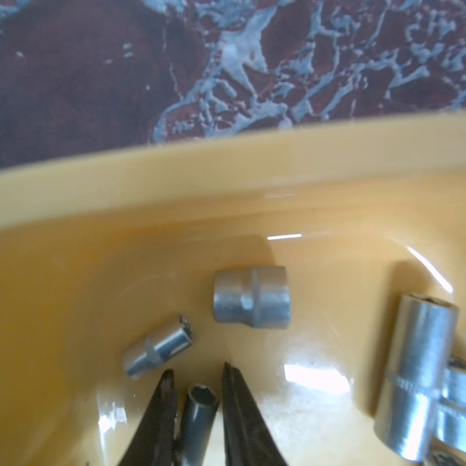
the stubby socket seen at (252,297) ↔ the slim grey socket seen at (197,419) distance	1.7 in.
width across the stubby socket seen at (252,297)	0.9 in.
